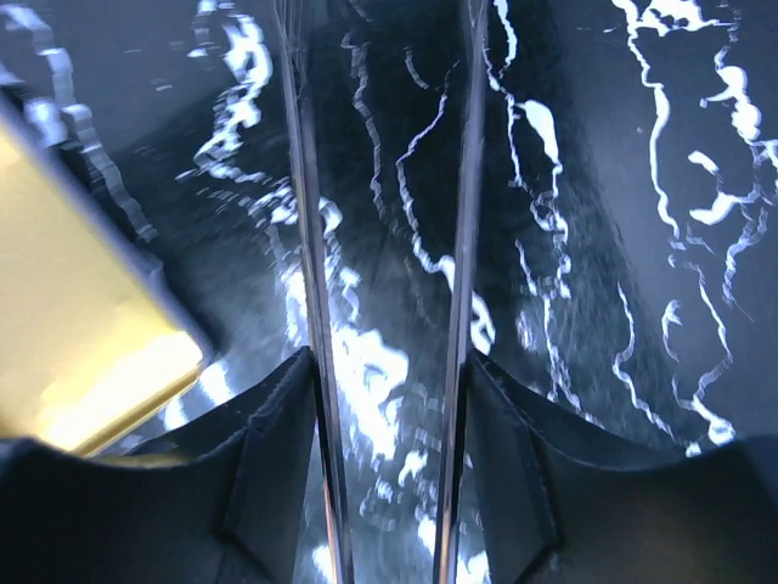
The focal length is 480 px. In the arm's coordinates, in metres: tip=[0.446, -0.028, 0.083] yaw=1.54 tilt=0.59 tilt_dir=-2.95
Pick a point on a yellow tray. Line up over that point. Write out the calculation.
Yellow tray: at (95, 355)
Going straight down, the gripper lands at: (414, 290)
Gap right in the picture: about -0.177 m
Gap up in the picture: about -0.043 m
Picture right, in the arm's axes = (cos(yaw), sin(yaw)) = (cos(1.54), sin(1.54)) = (0.031, 1.000)
Picture up, in the arm's axes = (-sin(yaw), cos(yaw)) = (-1.000, 0.031)
Move = gap right * picture right + gap up * picture up = -0.177 * (0.031, 1.000) + (-0.043) * (-1.000, 0.031) = (0.038, -0.178) m
New position = tip + move = (0.446, -0.028) + (0.038, -0.178) = (0.484, -0.206) m
Length of the move = sqrt(0.038^2 + (-0.178)^2) = 0.182 m
Lined up already (within 0.02 m)? 0.182 >= 0.02, so no
